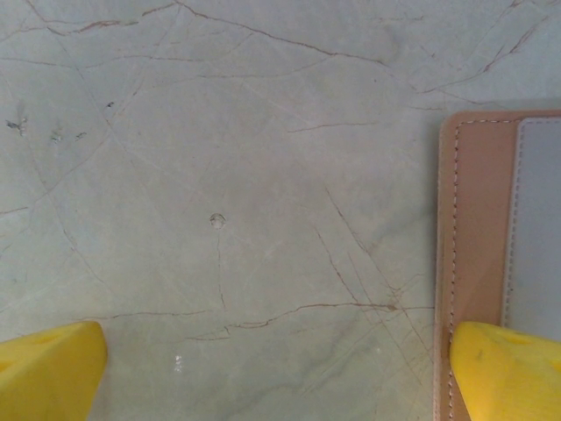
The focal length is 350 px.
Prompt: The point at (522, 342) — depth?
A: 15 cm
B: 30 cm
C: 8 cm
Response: C

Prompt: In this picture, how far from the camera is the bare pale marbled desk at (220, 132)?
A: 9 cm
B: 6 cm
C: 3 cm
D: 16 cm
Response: A

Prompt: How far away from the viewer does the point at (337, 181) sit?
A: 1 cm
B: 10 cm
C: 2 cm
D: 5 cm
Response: B

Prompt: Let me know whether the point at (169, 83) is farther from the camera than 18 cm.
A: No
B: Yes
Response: A

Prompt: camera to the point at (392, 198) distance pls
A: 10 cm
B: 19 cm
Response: A

